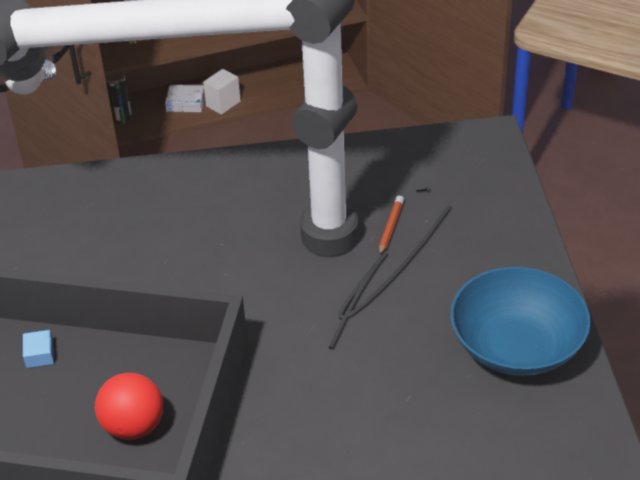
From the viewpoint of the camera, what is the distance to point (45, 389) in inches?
57.71

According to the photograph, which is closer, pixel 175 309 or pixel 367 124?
pixel 175 309

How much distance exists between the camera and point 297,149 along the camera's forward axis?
1756 millimetres

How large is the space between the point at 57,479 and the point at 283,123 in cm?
203.4

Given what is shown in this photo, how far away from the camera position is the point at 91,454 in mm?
1398

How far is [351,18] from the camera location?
3.185m

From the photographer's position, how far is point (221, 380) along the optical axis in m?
1.397

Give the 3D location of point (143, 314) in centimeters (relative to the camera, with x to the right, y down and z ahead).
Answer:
(-20.3, 8.5, 149.5)

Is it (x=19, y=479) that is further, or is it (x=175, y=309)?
(x=175, y=309)

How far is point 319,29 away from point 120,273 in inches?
16.68

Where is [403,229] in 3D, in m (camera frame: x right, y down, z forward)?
(0.105, -0.013, 1.637)

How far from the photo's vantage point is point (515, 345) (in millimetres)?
1487

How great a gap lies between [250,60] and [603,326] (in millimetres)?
1214

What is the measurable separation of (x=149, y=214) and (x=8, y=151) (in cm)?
165.7

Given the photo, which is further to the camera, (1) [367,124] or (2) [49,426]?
(1) [367,124]

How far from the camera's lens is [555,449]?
54.56 inches

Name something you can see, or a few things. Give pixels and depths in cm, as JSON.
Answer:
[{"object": "bowl", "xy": [520, 320], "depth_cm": 151.4}]

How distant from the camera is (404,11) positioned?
10.069 feet
